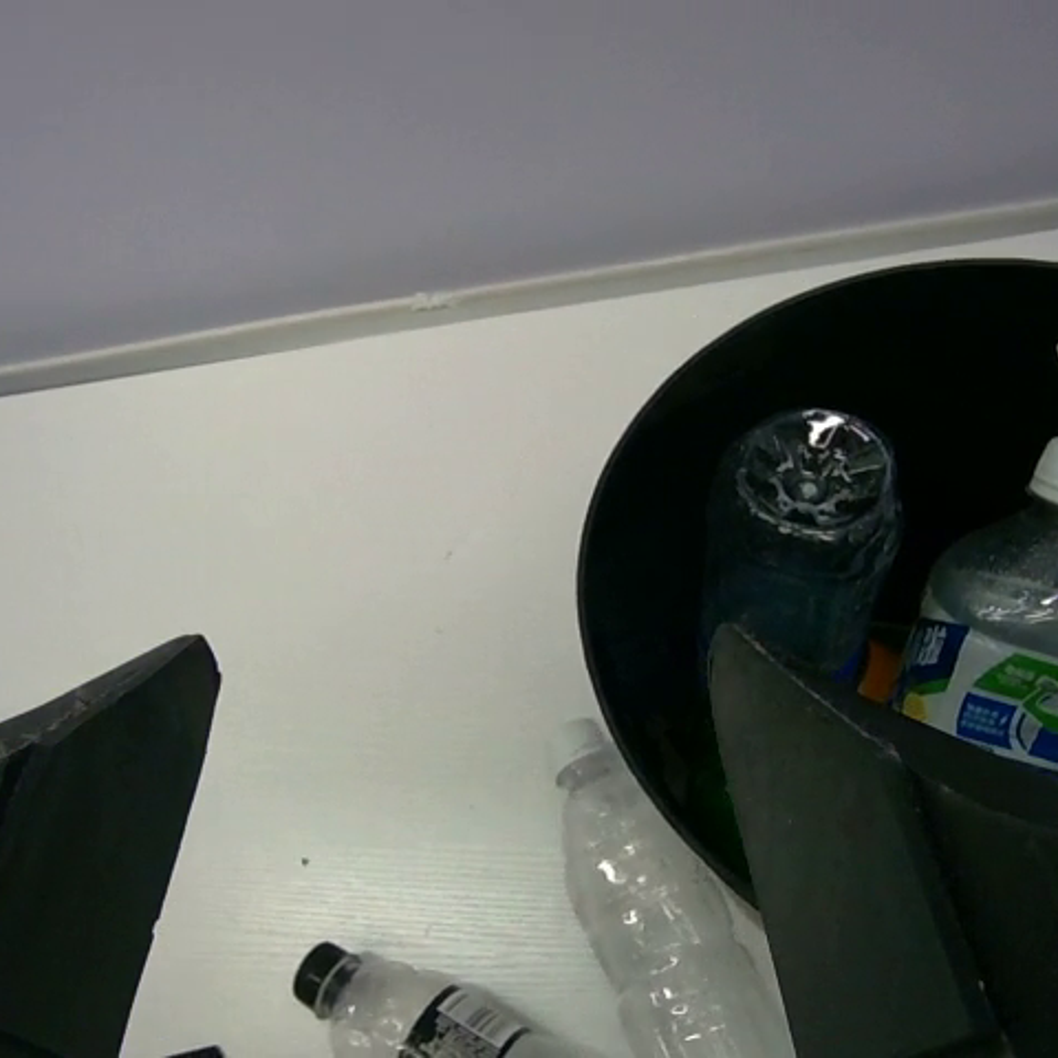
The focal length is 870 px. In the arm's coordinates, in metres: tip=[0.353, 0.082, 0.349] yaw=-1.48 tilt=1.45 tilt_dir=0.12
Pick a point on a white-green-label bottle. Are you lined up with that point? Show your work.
White-green-label bottle: pixel (1017, 640)
Spot straight below the gripper: (680, 930)
Offset right in the picture ~ 0.128 m
Offset up in the picture ~ 0.051 m
Picture right, in the arm's axes = (cos(yaw), sin(yaw)) = (cos(-1.48), sin(-1.48)) = (0.091, -0.996)
Picture up, in the arm's axes = (-sin(yaw), cos(yaw)) = (0.996, 0.091)
Move = offset right * picture right + offset up * picture up = 0.128 * (0.091, -0.996) + 0.051 * (0.996, 0.091) = (0.062, -0.123) m
Target = tip + move = (0.353, 0.082) + (0.062, -0.123) = (0.415, -0.041) m
Length of the move = sqrt(0.062**2 + (-0.123)**2) = 0.138 m
Lined up (within 0.02 m)? 0.138 >= 0.02, so no
